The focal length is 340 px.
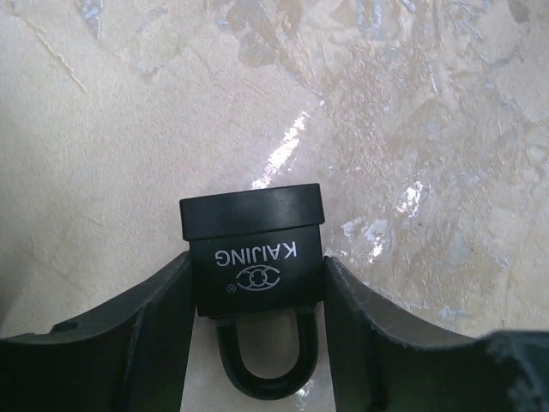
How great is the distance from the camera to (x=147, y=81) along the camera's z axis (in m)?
0.158

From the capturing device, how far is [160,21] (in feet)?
0.526

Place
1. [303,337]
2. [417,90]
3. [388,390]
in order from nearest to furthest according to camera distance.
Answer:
[388,390] < [303,337] < [417,90]

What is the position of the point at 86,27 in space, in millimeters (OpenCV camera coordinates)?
(-93, -87, 158)

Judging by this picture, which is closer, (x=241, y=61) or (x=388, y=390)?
(x=388, y=390)

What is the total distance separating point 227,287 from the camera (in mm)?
130

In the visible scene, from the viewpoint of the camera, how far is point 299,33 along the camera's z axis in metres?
0.164

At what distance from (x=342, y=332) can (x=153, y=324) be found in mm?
54

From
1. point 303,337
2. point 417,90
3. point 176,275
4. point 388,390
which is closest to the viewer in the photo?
point 388,390

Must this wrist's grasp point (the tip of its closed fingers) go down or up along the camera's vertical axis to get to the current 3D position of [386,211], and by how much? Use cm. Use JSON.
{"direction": "up", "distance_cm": 2.3}

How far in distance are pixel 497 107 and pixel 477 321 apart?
107 mm

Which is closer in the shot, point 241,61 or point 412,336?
point 412,336

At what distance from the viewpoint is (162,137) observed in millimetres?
156

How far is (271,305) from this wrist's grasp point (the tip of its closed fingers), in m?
0.023

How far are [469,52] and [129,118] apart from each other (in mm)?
173

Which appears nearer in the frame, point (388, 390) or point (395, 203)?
point (388, 390)

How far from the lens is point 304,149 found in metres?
0.160

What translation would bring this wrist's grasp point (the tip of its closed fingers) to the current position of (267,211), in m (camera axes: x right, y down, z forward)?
(0.003, -0.023, -0.017)

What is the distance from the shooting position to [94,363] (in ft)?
0.196

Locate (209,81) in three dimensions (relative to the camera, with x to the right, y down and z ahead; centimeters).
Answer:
(-3.4, -6.1, 16.0)

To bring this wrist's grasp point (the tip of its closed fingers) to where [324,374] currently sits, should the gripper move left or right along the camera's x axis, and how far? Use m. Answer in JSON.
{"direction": "right", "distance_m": 0.029}

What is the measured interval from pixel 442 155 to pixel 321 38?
8.4 centimetres

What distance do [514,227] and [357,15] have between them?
0.132 metres

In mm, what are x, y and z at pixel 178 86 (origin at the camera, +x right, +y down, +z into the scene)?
(-48, -58, 159)

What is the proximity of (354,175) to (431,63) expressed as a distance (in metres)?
0.071

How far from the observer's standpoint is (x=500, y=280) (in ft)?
0.530

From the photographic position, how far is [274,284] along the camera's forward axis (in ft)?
0.429
